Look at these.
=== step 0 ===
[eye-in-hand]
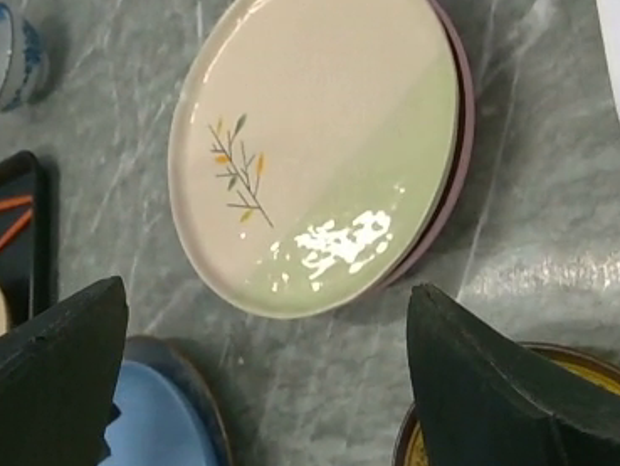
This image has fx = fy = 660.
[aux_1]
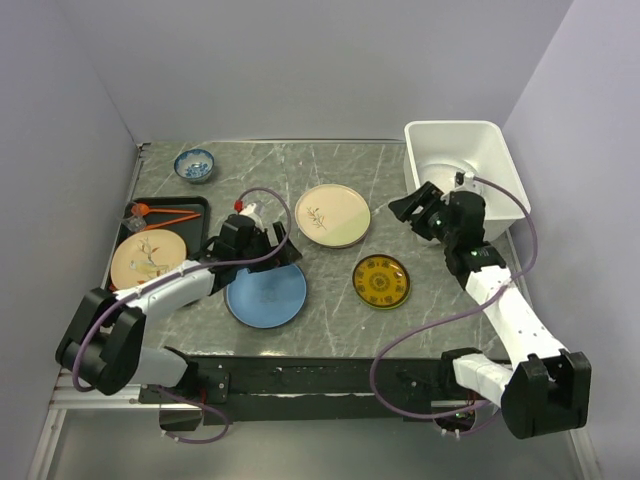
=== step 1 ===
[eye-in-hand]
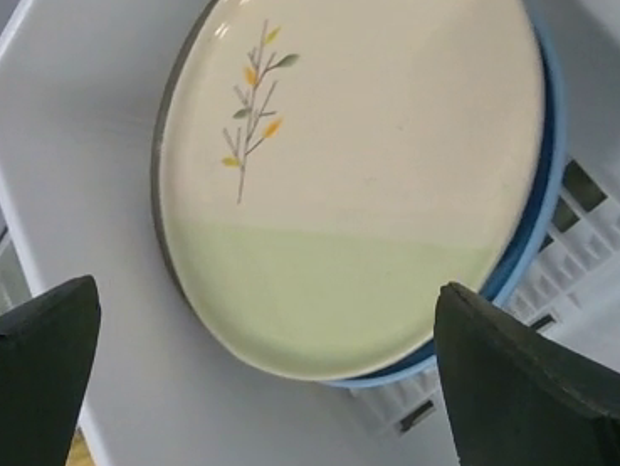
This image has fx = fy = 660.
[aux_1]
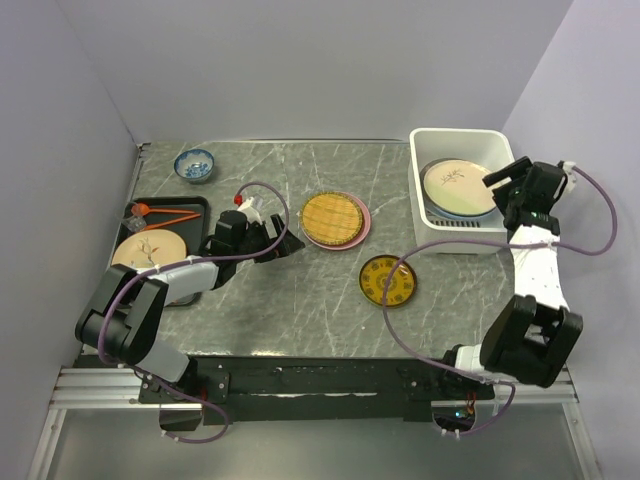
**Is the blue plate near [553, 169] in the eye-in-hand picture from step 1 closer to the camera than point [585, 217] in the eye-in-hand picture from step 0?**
yes

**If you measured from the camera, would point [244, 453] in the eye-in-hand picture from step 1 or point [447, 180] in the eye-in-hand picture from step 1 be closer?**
point [447, 180] in the eye-in-hand picture from step 1

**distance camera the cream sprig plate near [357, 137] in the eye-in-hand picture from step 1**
29.0 cm

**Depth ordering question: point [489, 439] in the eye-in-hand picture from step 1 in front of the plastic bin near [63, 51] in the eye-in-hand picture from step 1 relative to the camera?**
yes

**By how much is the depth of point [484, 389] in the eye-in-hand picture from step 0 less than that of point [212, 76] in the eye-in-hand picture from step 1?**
25.9 cm

